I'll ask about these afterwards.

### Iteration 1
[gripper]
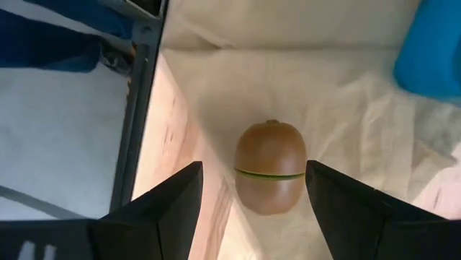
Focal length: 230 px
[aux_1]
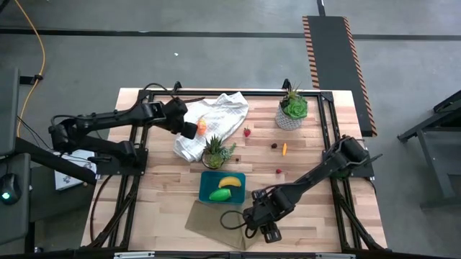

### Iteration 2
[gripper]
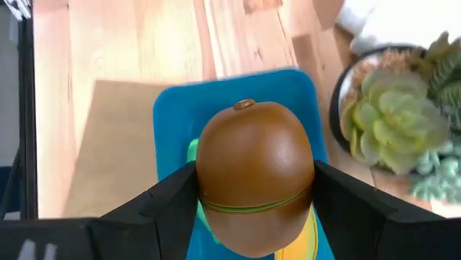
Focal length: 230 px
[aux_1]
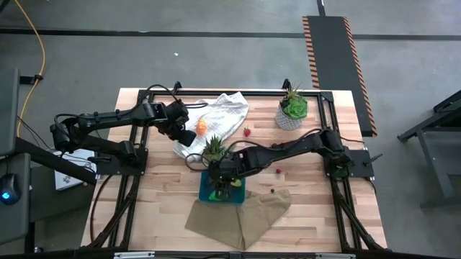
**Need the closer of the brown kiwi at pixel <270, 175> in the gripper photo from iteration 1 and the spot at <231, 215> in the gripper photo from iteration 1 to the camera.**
brown kiwi at pixel <270, 175> in the gripper photo from iteration 1


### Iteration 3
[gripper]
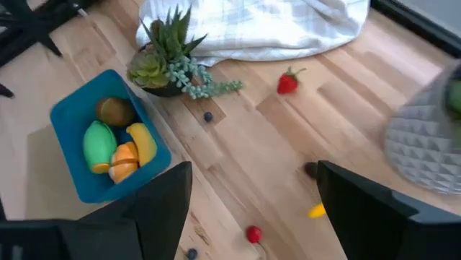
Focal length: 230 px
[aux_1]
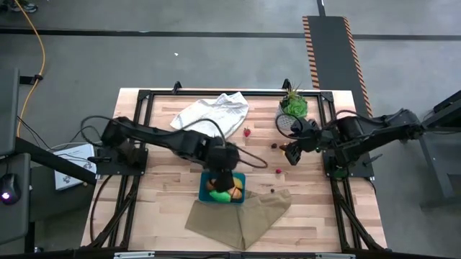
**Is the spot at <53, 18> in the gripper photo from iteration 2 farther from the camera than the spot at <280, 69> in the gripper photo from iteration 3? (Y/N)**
N

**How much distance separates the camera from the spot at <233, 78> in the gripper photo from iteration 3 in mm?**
412

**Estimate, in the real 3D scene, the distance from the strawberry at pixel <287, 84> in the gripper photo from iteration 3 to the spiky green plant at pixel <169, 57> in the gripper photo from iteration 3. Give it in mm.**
186

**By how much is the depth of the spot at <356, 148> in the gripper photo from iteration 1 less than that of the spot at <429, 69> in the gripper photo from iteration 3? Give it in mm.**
187

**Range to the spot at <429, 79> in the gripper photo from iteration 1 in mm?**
144

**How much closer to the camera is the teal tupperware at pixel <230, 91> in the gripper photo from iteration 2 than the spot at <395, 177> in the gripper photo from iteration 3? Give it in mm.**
121

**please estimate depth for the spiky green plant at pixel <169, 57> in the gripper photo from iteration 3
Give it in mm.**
354

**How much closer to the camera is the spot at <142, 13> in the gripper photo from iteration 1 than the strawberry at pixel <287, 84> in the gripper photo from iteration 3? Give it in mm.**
197

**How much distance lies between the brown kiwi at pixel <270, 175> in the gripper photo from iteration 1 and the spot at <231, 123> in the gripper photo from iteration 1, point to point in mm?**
61

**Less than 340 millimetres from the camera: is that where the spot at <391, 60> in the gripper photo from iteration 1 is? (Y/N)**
Y

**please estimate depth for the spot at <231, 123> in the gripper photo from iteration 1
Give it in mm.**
189

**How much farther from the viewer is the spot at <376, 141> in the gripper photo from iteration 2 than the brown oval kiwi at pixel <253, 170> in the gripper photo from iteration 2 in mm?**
73

